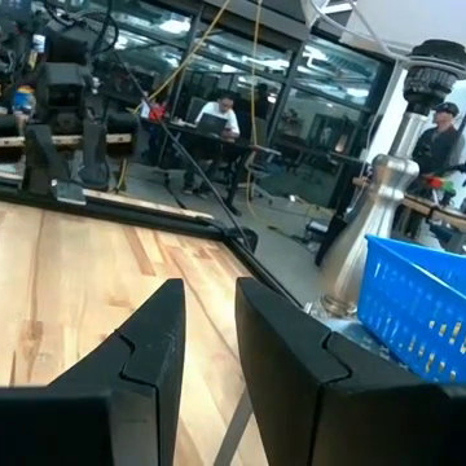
Query: What planar nudge makes the fingers point straight at the blue tray at (447, 303)? I need it in cm. Number only. Count right and up as positive.
Result: [+12.9, -5.7]
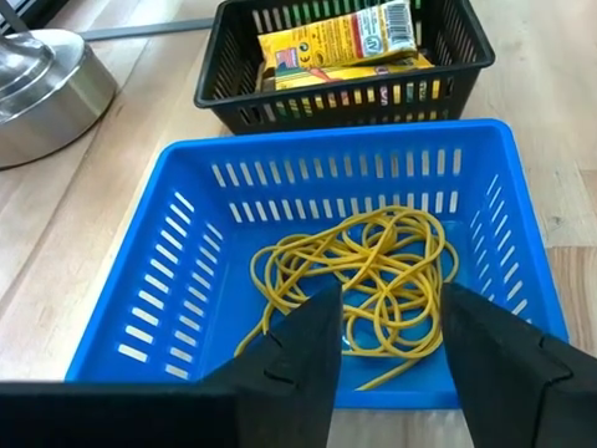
Query: What planar nudge makes the fingers point straight at the blue tray at (241, 191)? I need it in cm. Number only. Use signs: + is right and up.
Result: [-6.7, +0.5]
